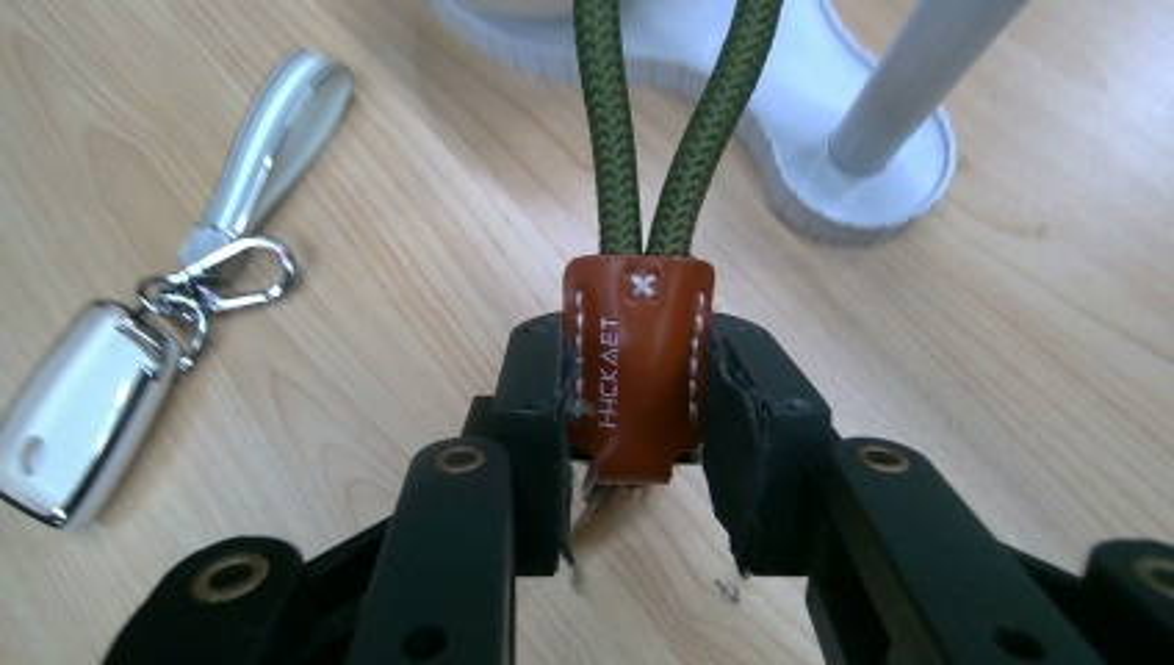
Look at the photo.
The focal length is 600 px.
Operator: Compute the position of the brown leather tag relative to the camera in centimeters. Axis convention: x right, y down, z forward.
Robot: (0.8, -0.5, 8.9)
Operator: Estimate where the keychain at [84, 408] is relative to the camera in 3D, returning x, y, z in centimeters with axes x right, y down, z forward.
Robot: (-15.5, 2.4, 18.5)
